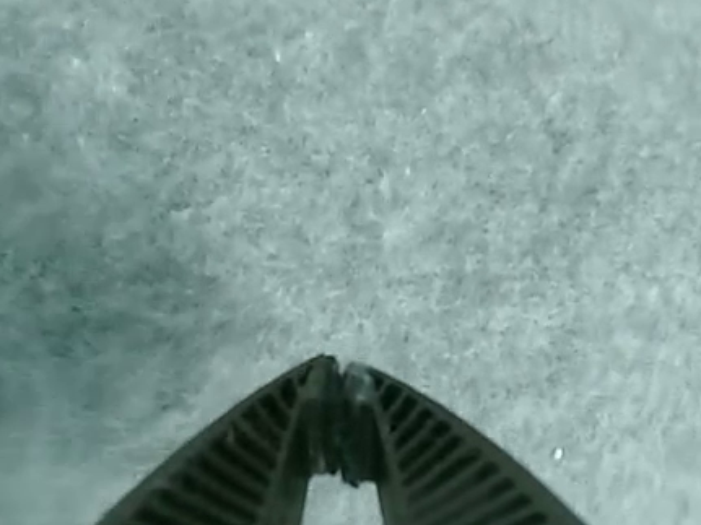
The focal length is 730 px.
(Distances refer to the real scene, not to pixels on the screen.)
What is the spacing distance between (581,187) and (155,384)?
127 mm

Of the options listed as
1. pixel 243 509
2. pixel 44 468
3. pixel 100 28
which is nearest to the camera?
pixel 243 509

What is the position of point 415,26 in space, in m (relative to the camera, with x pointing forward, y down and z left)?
(0.211, -0.069, -0.019)

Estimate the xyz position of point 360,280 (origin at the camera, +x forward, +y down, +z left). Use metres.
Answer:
(0.196, 0.005, -0.003)

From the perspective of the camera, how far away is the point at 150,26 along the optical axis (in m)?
0.202

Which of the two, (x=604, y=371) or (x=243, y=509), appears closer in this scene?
(x=243, y=509)

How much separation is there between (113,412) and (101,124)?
0.242ft

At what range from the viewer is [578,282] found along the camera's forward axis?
0.202 m

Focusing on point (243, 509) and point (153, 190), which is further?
point (153, 190)

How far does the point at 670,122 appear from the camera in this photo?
21.4 cm

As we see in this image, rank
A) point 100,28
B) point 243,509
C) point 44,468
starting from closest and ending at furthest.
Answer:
point 243,509 < point 44,468 < point 100,28

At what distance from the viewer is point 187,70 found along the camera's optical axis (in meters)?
0.201

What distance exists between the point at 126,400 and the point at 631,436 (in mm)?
132

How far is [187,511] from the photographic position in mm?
94

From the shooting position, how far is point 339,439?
12.2 centimetres

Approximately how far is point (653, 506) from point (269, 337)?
0.111m

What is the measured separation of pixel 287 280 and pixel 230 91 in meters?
0.054

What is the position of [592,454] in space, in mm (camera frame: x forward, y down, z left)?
(195, 51, -65)

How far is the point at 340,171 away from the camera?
0.200 metres

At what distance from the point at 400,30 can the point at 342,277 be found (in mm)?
75

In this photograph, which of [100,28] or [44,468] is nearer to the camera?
[44,468]

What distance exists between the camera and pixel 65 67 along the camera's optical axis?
0.198 meters

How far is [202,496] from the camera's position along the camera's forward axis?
0.318 feet
